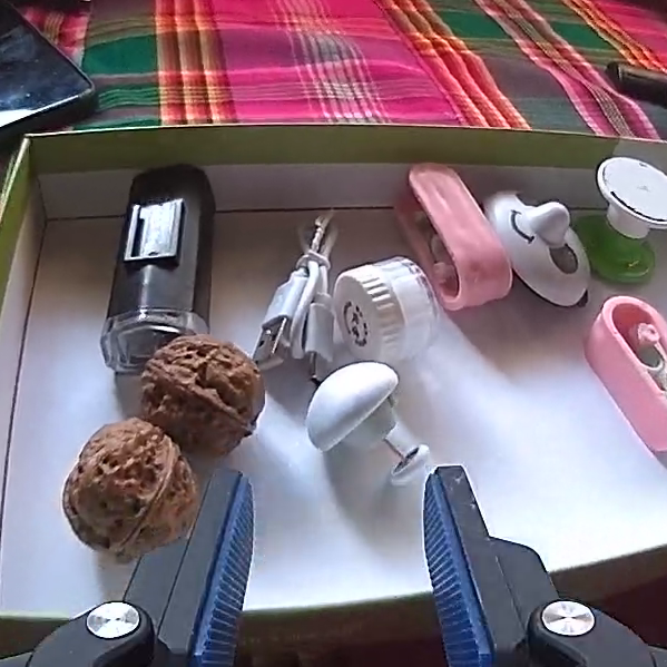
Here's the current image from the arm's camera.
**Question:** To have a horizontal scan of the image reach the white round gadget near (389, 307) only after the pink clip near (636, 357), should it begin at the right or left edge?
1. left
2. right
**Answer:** 2

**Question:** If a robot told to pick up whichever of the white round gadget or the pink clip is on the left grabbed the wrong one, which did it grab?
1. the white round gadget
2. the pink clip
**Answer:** 2

